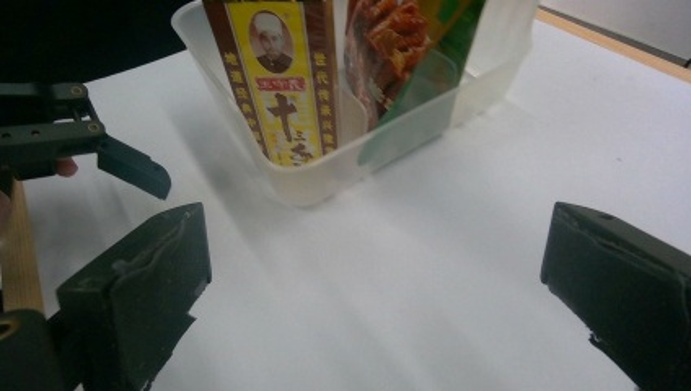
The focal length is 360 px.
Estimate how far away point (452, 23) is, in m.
0.187
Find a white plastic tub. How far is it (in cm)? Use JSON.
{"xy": [303, 184], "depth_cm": 21.4}
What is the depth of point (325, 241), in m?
0.228
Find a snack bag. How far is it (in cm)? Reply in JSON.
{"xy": [274, 35], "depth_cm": 17.4}
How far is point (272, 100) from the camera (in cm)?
20.5
